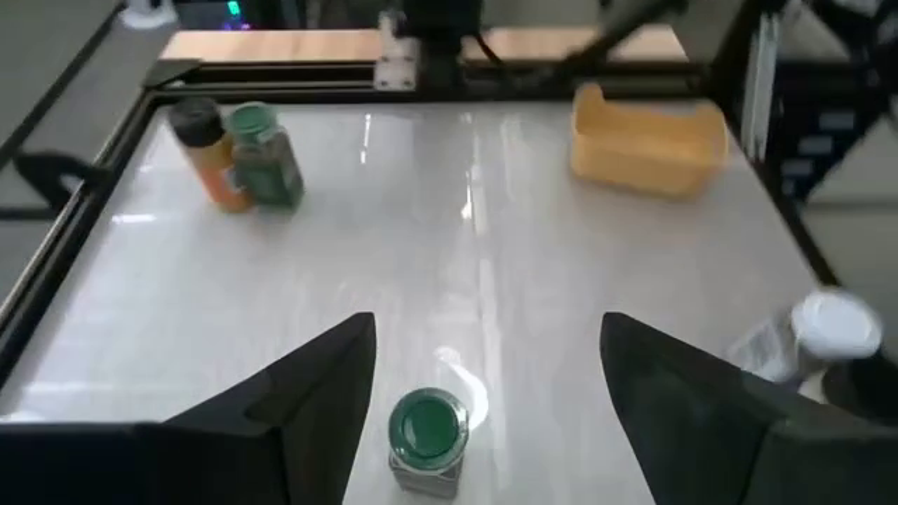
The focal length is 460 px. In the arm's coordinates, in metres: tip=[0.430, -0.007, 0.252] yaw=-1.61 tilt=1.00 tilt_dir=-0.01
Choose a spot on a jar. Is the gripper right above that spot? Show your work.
Jar: pixel (427, 438)
Spot straight below the gripper: below the picture
Gap right in the picture ≈ -0.031 m
Gap up in the picture ≈ 0.018 m
Picture right, in the arm's axes = (cos(yaw), sin(yaw)) = (cos(-1.61), sin(-1.61)) = (-0.039, -0.999)
Picture up, in the arm's axes = (-sin(yaw), cos(yaw)) = (0.999, -0.039)
Move = gap right * picture right + gap up * picture up = -0.031 * (-0.039, -0.999) + 0.018 * (0.999, -0.039) = (0.019, 0.030) m
New position = tip + move = (0.430, -0.007) + (0.019, 0.030) = (0.449, 0.023) m
Distance to move = sqrt(0.019^2 + 0.030^2) = 0.036 m
Lined up (within 0.02 m)? 0.036 >= 0.02, so no
